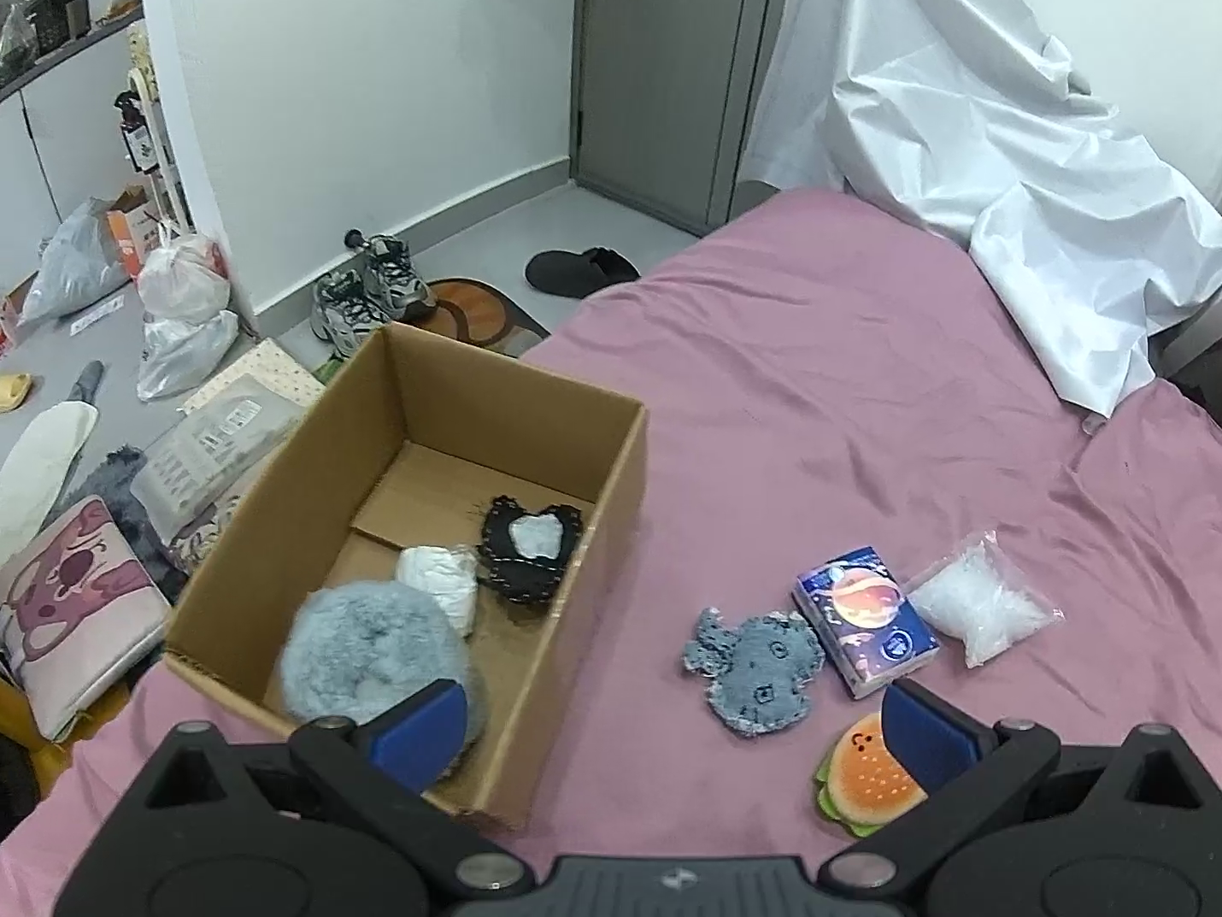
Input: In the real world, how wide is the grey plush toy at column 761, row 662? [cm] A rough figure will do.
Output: Something like 6 centimetres.
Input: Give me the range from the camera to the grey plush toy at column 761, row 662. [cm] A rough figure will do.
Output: Looks like 31 centimetres.
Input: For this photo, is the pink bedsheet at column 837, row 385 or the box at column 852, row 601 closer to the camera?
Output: That's the box.
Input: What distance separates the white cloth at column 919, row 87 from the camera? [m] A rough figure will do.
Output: Close to 0.57 metres.
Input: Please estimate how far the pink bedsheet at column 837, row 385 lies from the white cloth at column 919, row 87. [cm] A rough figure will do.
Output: Somewhere around 47 centimetres.
